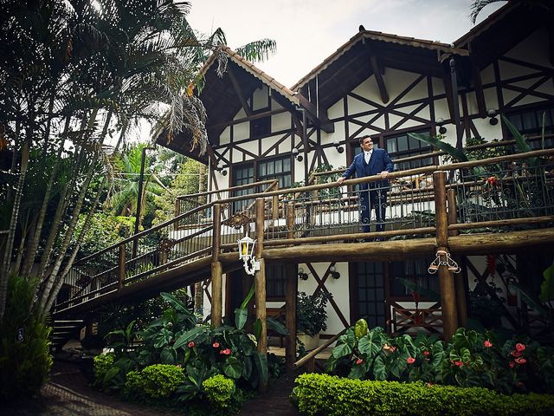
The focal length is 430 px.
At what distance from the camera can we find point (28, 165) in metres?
8.34

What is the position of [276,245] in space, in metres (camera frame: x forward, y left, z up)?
(8.03, 0.01, -0.70)

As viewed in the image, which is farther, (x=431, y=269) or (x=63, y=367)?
(x=63, y=367)

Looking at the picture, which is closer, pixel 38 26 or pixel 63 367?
pixel 38 26

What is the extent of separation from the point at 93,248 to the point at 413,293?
10.4 metres

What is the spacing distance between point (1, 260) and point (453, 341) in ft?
24.4

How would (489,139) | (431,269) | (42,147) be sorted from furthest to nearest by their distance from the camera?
1. (489,139)
2. (42,147)
3. (431,269)

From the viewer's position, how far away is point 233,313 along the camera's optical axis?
43.3 ft

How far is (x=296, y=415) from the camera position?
22.1 ft

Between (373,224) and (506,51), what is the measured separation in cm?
647

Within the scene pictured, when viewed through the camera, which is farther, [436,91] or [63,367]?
[436,91]

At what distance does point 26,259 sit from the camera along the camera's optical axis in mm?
7754

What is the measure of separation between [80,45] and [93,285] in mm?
6223

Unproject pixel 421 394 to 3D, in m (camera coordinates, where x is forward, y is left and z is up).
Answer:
(5.66, -1.90, -2.45)

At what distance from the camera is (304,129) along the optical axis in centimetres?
1145

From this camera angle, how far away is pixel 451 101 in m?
10.8

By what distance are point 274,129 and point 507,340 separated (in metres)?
9.27

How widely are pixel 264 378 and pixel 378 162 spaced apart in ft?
14.3

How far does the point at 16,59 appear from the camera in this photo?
7293mm

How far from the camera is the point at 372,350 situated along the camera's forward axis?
21.9 ft

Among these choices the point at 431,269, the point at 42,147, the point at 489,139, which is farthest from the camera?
the point at 489,139

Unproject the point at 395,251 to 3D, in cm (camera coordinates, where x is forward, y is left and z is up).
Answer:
(700, -192, -71)

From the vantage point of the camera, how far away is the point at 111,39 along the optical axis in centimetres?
796
